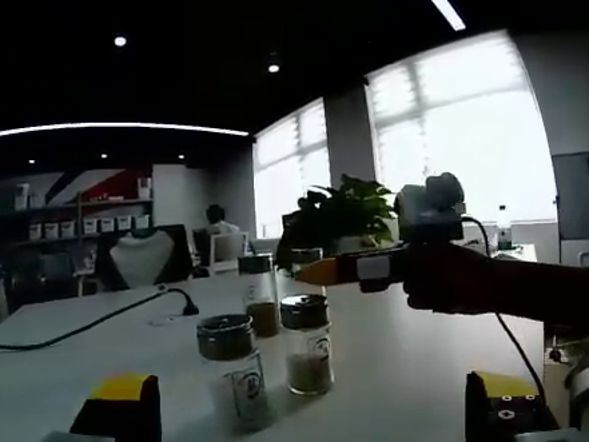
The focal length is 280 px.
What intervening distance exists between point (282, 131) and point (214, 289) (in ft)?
11.495

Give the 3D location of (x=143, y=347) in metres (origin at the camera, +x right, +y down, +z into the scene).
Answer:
(-0.232, 0.181, 0.348)

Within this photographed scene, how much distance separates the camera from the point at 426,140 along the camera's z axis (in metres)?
2.334

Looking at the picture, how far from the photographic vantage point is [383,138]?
2.711 meters

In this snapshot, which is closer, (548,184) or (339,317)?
(339,317)

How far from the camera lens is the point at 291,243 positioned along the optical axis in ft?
3.912

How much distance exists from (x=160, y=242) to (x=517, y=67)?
2.861 meters

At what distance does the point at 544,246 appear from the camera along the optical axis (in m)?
1.469

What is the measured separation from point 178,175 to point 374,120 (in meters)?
3.829

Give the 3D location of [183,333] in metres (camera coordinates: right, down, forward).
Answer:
(-0.190, 0.182, 0.420)

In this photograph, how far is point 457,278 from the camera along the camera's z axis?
9.40 inches

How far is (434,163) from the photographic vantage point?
2.283 m

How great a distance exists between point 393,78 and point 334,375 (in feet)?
9.908

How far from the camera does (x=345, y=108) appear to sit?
3.032m

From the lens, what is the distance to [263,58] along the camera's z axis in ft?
9.310

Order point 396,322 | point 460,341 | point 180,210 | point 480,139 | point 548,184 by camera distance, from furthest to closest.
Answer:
point 180,210, point 480,139, point 548,184, point 396,322, point 460,341

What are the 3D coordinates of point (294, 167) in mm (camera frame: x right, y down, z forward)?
(-5, -731, 3805)

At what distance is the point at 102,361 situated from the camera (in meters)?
0.286

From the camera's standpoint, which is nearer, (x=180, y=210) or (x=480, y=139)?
(x=480, y=139)

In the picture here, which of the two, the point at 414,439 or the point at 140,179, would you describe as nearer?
the point at 414,439

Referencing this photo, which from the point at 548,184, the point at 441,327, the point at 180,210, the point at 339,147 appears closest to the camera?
the point at 441,327

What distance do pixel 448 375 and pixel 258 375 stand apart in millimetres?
182

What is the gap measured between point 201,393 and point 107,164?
5438 mm
